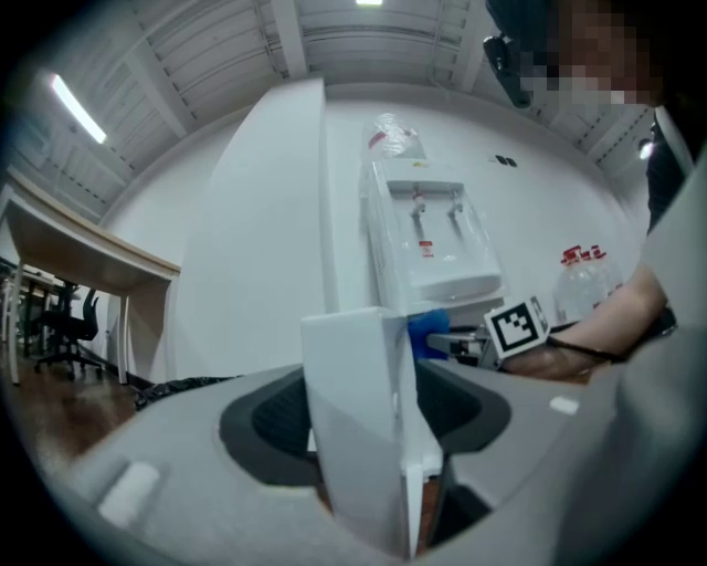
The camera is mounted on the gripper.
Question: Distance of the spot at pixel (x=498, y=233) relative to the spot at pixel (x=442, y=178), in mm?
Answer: 554

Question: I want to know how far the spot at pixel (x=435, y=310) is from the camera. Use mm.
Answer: 303

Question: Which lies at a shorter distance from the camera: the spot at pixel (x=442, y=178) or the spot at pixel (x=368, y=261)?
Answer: spot at pixel (x=442, y=178)

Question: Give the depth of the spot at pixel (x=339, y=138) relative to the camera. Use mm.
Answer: 871

